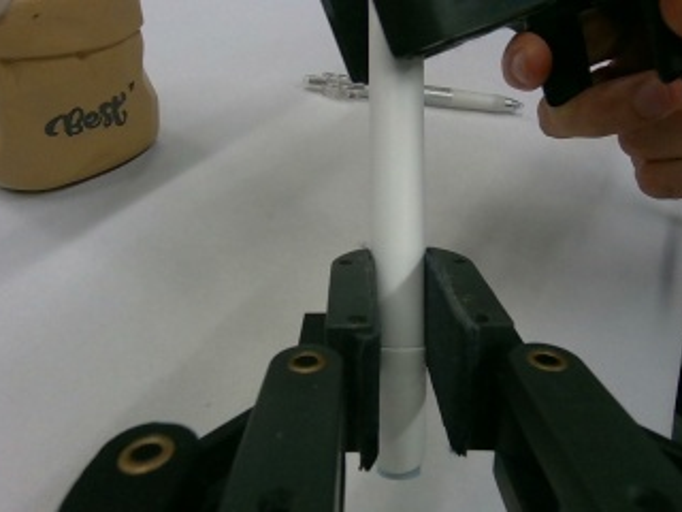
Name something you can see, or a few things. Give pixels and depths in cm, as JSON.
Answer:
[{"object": "barrel", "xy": [399, 193], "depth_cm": 8.7}]

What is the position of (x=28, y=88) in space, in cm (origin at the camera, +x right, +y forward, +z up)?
(-11.2, 16.9, 6.0)

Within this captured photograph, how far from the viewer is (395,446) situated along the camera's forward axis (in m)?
0.094

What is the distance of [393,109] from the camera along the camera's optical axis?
8.7 cm

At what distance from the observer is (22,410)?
0.476 feet

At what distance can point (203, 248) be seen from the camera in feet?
0.650

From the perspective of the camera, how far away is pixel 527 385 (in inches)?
2.40

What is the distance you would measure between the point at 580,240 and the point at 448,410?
0.199m

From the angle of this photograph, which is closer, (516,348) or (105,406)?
(516,348)

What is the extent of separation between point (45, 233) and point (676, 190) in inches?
9.71

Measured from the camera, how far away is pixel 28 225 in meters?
0.192

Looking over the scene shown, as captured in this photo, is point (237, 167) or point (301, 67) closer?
point (237, 167)

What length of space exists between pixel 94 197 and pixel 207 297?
0.075 metres

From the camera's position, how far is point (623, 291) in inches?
8.63

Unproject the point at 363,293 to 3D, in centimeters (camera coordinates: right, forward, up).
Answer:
(0.4, 8.0, -0.6)

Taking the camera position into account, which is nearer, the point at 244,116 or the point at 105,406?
the point at 105,406

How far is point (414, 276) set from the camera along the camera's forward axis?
0.292ft

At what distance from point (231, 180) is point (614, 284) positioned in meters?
0.195
